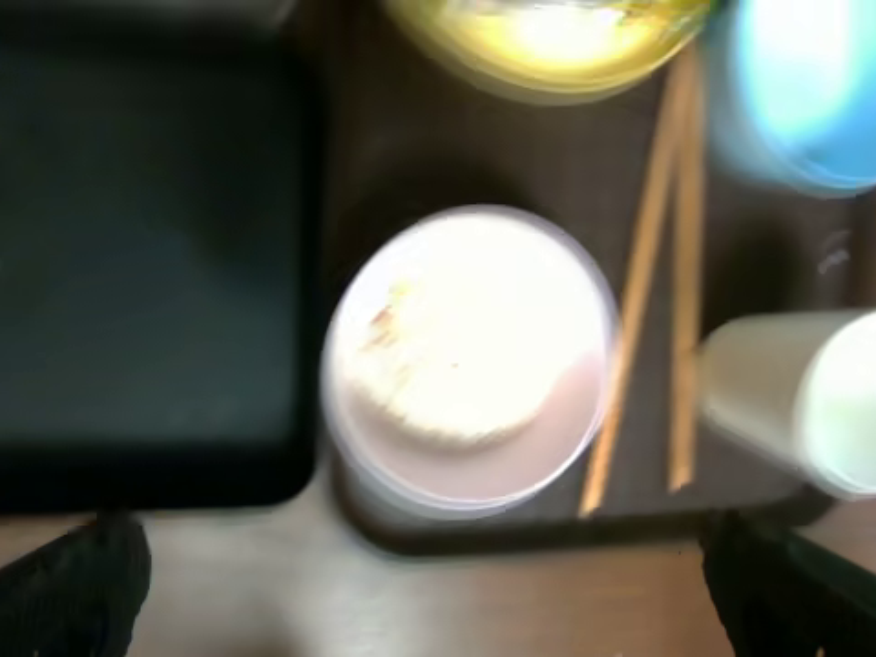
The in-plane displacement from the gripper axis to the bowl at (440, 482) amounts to 1 centimetre to the right and 10 centimetres down.
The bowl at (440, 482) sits 16 centimetres from the gripper's fingertips.
